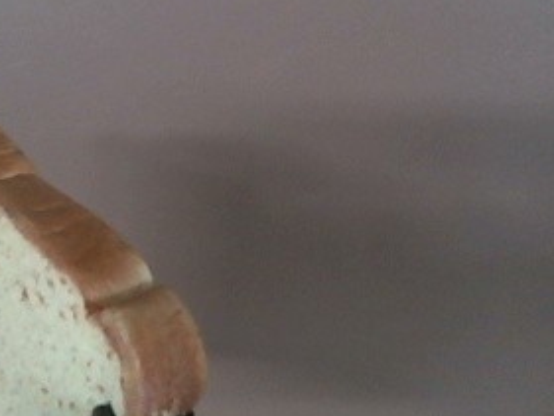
(1) Quick one: pixel (x=438, y=340) nearer the lens than pixel (x=95, y=239)?
Solution: no
(2) From this vantage point, how far off is pixel (x=353, y=302) (centimetres)? Round it.
Solution: 42 cm
(3) At what distance from the camera does pixel (x=338, y=261) appear (centimetres)? Round it.
Solution: 41 cm
(4) Quick one: depth of pixel (x=133, y=60) (centimetres)? Round it.
Solution: 37 cm
